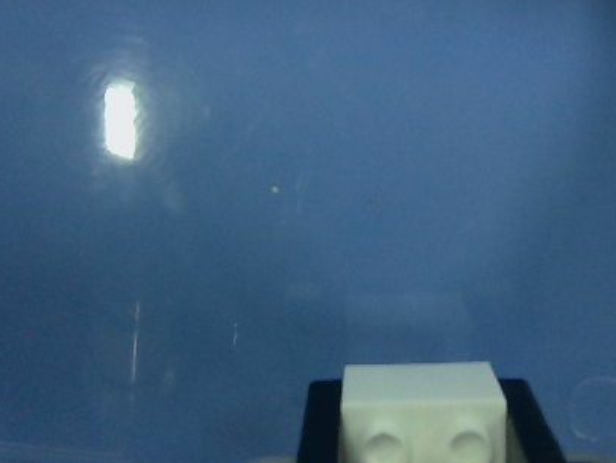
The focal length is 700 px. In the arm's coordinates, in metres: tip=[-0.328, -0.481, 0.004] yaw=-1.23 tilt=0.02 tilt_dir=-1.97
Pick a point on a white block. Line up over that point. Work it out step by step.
White block: pixel (424, 425)
Going straight down, the gripper lands at: (416, 423)
Offset right in the picture ≈ -0.001 m
Offset up in the picture ≈ 0.012 m
Picture right, in the arm's axes = (cos(yaw), sin(yaw)) = (cos(-1.23), sin(-1.23)) = (0.334, -0.942)
Picture up, in the arm's axes = (-sin(yaw), cos(yaw)) = (0.942, 0.334)
Move = offset right × picture right + offset up × picture up = -0.001 × (0.334, -0.942) + 0.012 × (0.942, 0.334) = (0.011, 0.005) m
Goal = tip + move = (-0.328, -0.481) + (0.011, 0.005) = (-0.317, -0.476) m
Distance to move = √(0.011² + 0.005²) = 0.012 m
Lined up before the move (within 0.02 m)? 0.012 < 0.02, so yes
